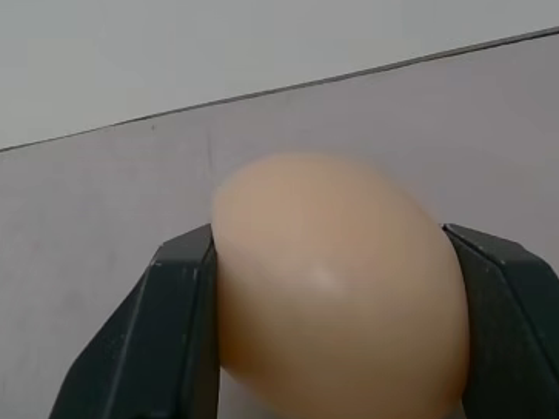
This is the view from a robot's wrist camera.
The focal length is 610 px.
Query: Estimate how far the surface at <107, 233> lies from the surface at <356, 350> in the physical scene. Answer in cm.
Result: 6.9 cm.
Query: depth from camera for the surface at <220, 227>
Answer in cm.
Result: 9.0 cm.
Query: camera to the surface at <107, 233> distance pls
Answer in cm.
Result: 12.7 cm.
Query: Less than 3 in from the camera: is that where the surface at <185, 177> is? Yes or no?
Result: No.
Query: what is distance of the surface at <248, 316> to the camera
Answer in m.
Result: 0.082 m.
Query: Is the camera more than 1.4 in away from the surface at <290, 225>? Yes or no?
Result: Yes.
